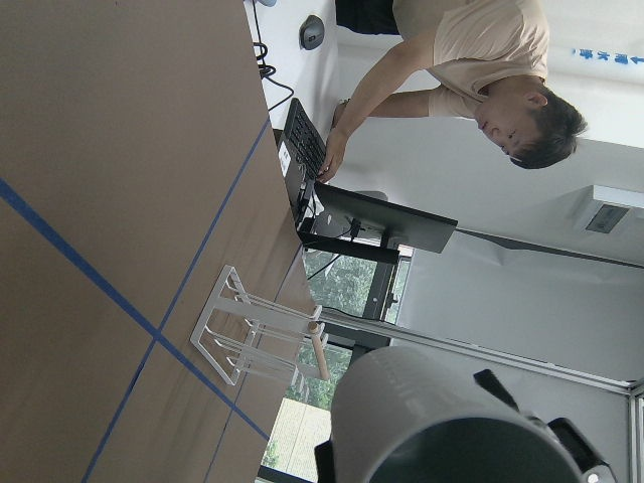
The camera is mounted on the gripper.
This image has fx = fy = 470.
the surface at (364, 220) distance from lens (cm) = 116.9
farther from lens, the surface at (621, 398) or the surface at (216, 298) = surface at (621, 398)
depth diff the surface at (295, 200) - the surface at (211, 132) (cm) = 53.5
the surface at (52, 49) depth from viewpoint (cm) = 35.0
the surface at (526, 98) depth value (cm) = 126.5
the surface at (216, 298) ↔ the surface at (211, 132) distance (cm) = 24.8
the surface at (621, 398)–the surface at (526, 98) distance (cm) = 90.6
